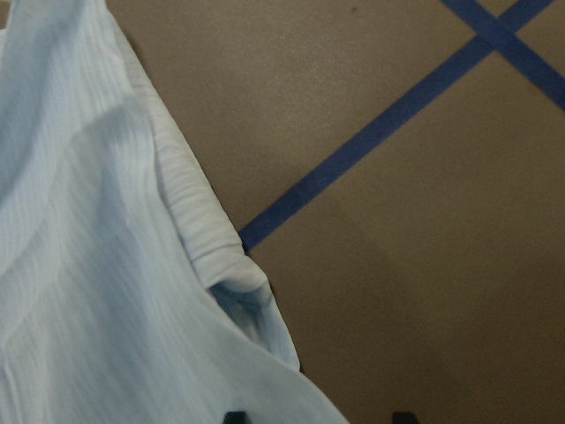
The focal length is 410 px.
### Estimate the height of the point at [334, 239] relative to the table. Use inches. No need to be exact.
approx. 0 inches

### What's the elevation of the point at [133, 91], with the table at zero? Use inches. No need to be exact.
approx. 1 inch

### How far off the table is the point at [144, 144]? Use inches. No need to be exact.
approx. 1 inch

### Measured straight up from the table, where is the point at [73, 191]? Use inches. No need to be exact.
approx. 1 inch

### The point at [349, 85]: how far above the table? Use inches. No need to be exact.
approx. 0 inches

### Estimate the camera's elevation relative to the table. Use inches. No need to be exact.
approx. 7 inches

